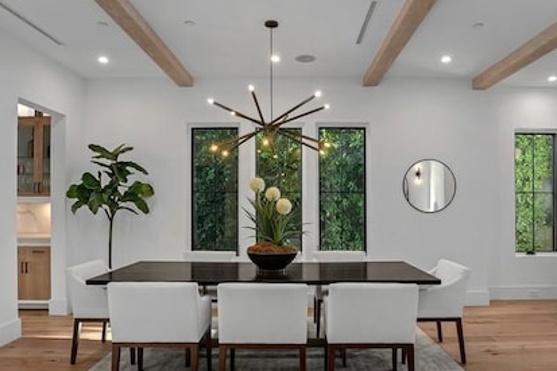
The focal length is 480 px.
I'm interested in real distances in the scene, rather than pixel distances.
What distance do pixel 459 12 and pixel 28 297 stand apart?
563 centimetres

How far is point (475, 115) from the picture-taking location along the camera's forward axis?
20.8 feet

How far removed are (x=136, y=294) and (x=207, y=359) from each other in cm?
102

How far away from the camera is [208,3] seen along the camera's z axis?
12.9ft

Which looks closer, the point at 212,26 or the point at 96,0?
the point at 96,0

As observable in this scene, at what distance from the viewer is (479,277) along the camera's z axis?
6198 millimetres

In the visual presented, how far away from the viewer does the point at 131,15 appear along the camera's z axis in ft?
12.9

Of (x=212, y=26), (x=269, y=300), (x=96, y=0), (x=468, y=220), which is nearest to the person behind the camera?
(x=269, y=300)

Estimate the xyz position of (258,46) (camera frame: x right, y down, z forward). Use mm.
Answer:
(-205, -1413, 5019)

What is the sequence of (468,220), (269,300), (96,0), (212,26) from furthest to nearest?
(468,220) > (212,26) > (96,0) > (269,300)

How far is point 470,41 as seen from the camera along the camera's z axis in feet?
15.8

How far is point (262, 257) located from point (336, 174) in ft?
9.51

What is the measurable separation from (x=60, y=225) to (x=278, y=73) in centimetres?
322

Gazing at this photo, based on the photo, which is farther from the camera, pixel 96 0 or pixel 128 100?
pixel 128 100

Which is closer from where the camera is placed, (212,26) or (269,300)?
(269,300)

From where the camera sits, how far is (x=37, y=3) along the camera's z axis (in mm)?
3968

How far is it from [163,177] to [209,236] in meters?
0.98

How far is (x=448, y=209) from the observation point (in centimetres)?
625

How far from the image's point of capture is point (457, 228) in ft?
20.5

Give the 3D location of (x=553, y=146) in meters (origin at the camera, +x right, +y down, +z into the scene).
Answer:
(3.82, -0.54, 6.72)

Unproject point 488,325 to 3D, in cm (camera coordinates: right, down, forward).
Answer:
(223, 149, 506)

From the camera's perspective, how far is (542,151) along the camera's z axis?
672cm

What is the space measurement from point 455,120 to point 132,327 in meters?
4.89
